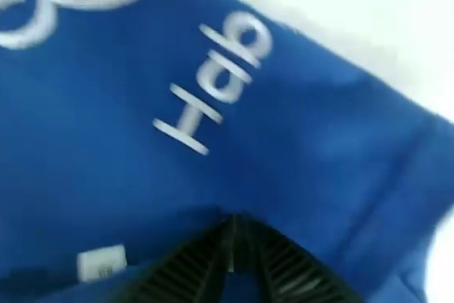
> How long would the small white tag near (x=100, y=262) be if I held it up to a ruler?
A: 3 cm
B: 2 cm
B
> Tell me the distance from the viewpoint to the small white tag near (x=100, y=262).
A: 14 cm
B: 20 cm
A
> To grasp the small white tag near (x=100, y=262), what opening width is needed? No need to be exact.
1 cm
